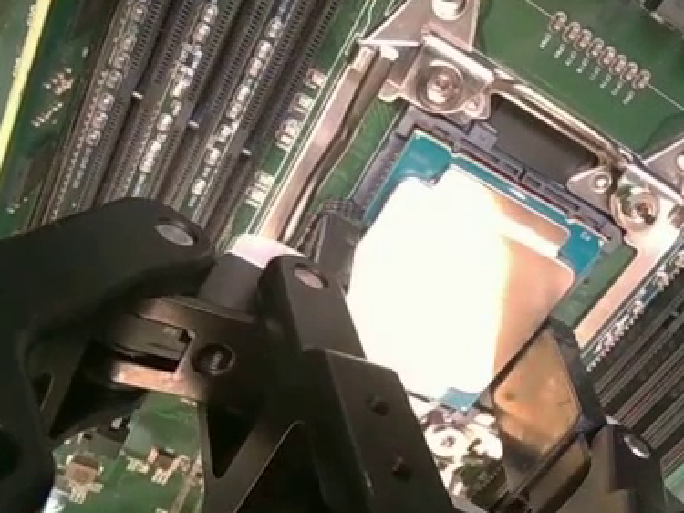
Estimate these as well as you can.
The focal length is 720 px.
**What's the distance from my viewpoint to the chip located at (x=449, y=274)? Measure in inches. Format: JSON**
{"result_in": 5.7}

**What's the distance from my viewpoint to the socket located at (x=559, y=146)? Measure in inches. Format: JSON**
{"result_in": 5.3}

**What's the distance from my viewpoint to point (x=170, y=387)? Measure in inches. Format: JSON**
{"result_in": 4.0}

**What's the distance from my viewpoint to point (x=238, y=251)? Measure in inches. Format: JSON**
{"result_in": 4.8}

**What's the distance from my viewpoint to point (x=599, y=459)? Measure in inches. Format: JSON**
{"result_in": 4.3}

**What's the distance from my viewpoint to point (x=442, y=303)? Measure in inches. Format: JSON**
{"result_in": 5.8}

